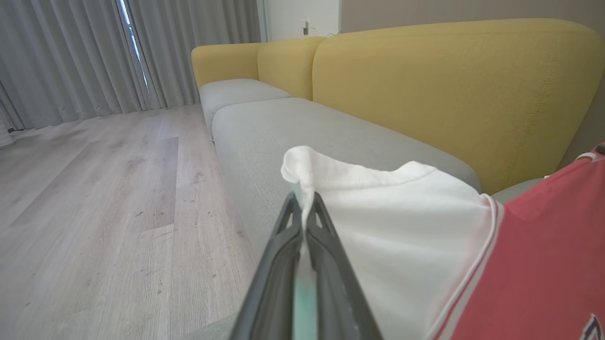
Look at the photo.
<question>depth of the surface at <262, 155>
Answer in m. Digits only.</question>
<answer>0.65</answer>
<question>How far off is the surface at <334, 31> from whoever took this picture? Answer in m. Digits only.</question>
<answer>1.56</answer>
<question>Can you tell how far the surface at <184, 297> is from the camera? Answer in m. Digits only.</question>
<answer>0.65</answer>
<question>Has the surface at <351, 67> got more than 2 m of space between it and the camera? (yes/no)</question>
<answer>No</answer>
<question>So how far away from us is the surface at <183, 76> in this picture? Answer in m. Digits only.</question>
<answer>2.79</answer>
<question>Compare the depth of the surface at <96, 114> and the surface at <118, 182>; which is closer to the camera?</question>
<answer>surface at <118, 182></answer>
